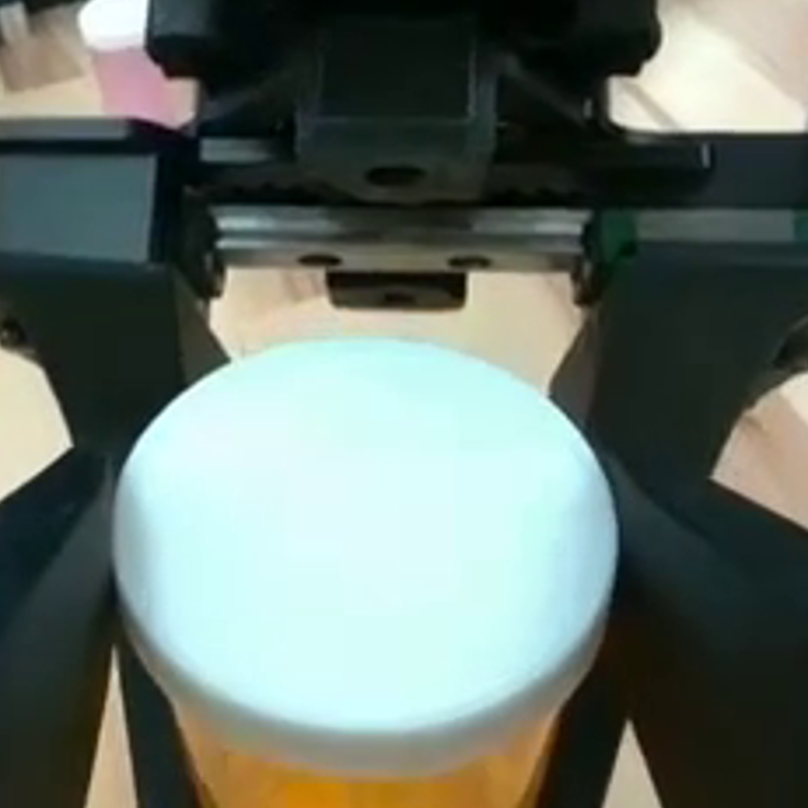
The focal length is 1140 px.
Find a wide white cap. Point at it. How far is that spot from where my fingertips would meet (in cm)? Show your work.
Where the fingertips would meet: pixel (347, 503), depth: about 11.0 cm
Wide white cap: pixel (365, 526), depth: about 10.0 cm
Ahead = object depth - fingertip depth = 10.0 - 11.0 = -1.0 cm
Right of the fingertips: about 0.1 cm
Down from the fingertips: about 0.0 cm
Distance = sqrt(ahead^2 + right^2 + down^2) = sqrt((-1.0)^2 + 0.1^2 + 0.0^2) = 1.0 cm
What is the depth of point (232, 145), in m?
0.142
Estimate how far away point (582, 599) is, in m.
0.095
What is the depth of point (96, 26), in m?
0.375
